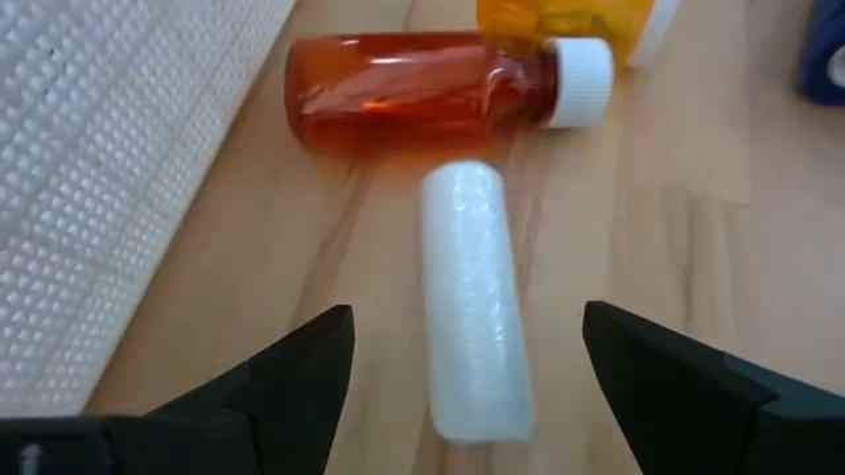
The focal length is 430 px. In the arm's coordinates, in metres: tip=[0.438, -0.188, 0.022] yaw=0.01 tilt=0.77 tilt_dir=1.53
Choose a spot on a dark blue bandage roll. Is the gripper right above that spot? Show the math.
Dark blue bandage roll: at (823, 61)
Spot straight below the gripper: (463, 320)
Offset right in the picture: about 0.130 m
Offset up in the picture: about 0.092 m
Picture right, in the arm's axes = (cos(yaw), sin(yaw)) = (cos(0.01), sin(0.01)) = (1.000, 0.010)
Picture up, in the arm's axes = (-sin(yaw), cos(yaw)) = (-0.010, 1.000)
Move = offset right * picture right + offset up * picture up = 0.130 * (1.000, 0.010) + 0.092 * (-0.010, 1.000) = (0.129, 0.093) m
Goal = tip + move = (0.438, -0.188) + (0.129, 0.093) = (0.567, -0.095) m
Length of the move = sqrt(0.129^2 + 0.093^2) = 0.159 m
Lined up (within 0.02 m)? 0.159 >= 0.02, so no
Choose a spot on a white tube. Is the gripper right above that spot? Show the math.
White tube: at (479, 381)
Spot straight below the gripper: (463, 320)
Offset right in the picture: about 0.004 m
Offset up in the picture: about -0.015 m
Picture right, in the arm's axes = (cos(yaw), sin(yaw)) = (cos(0.01), sin(0.01)) = (1.000, 0.010)
Picture up, in the arm's axes = (-sin(yaw), cos(yaw)) = (-0.010, 1.000)
Move = offset right * picture right + offset up * picture up = 0.004 * (1.000, 0.010) + (-0.015) * (-0.010, 1.000) = (0.004, -0.015) m
Goal = tip + move = (0.438, -0.188) + (0.004, -0.015) = (0.442, -0.203) m
Length of the move = sqrt(0.004^2 + (-0.015)^2) = 0.016 m
Lined up (within 0.02 m)? 0.016 < 0.02, so yes
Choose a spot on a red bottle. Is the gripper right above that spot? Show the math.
Red bottle: at (405, 90)
Spot straight below the gripper: (463, 320)
Offset right in the picture: about -0.016 m
Offset up in the picture: about 0.074 m
Picture right, in the arm's axes = (cos(yaw), sin(yaw)) = (cos(0.01), sin(0.01)) = (1.000, 0.010)
Picture up, in the arm's axes = (-sin(yaw), cos(yaw)) = (-0.010, 1.000)
Move = offset right * picture right + offset up * picture up = -0.016 * (1.000, 0.010) + 0.074 * (-0.010, 1.000) = (-0.017, 0.074) m
Goal = tip + move = (0.438, -0.188) + (-0.017, 0.074) = (0.421, -0.114) m
Length of the move = sqrt((-0.017)^2 + 0.074^2) = 0.076 m
Lined up (within 0.02 m)? 0.076 >= 0.02, so no
